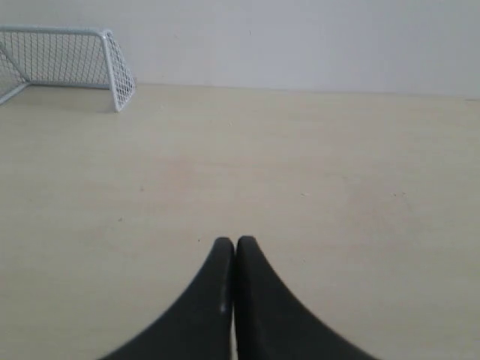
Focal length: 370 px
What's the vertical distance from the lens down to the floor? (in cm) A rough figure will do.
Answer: 27 centimeters
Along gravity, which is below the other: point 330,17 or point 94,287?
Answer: point 94,287
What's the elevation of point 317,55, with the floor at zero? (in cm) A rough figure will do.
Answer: 7 centimeters
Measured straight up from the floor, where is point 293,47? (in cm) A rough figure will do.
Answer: 8 centimeters
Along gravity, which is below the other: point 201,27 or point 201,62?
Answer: point 201,62
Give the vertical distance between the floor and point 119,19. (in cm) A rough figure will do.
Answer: 11 centimeters
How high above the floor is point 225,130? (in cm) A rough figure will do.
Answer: 0 centimeters
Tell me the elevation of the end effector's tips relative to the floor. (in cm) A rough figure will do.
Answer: 18 centimeters
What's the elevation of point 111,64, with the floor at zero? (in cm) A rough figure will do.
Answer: 7 centimeters
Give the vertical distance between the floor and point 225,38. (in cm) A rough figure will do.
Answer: 9 centimeters
